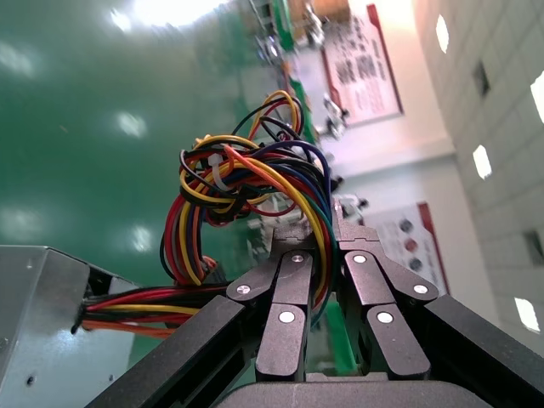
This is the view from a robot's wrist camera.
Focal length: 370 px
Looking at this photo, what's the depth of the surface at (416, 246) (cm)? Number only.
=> 715
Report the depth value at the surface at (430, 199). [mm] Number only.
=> 7146
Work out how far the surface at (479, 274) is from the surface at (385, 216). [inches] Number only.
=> 83
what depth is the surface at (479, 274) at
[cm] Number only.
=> 686
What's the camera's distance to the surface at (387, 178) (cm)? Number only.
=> 727
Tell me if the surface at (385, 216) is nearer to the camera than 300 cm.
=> no
